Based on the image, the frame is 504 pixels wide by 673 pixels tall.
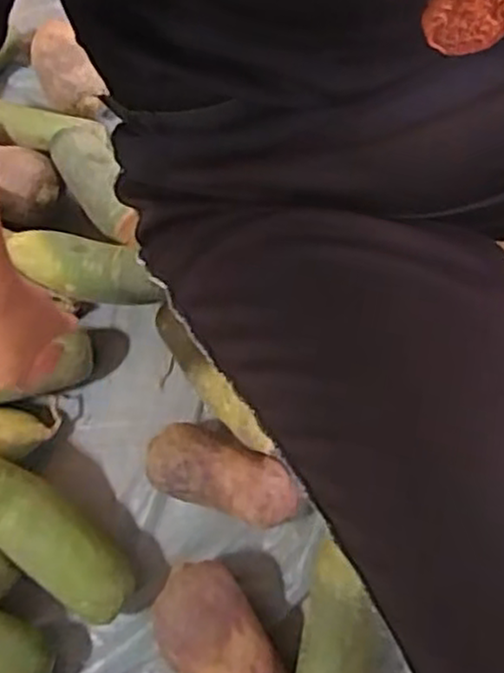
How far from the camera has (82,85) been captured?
0.758 meters

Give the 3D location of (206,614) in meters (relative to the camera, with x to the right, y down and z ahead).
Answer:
(-0.027, 0.195, 0.592)

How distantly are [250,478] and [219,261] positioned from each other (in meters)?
0.316

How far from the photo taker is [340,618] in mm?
583

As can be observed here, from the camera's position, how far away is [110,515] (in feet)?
2.276

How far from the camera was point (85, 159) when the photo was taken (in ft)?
2.323

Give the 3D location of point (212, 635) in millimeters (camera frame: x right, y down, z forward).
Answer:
(-21, 208, 590)

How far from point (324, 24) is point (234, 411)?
1.430 ft

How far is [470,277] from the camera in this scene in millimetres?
321

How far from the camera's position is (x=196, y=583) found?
0.602 meters

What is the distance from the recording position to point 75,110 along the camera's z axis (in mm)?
777

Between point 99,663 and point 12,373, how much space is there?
0.917ft

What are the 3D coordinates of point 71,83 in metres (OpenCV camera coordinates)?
(-0.201, -0.289, 0.759)

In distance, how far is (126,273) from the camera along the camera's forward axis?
0.670 m

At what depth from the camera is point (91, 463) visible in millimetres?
711

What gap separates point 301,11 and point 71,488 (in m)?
0.551
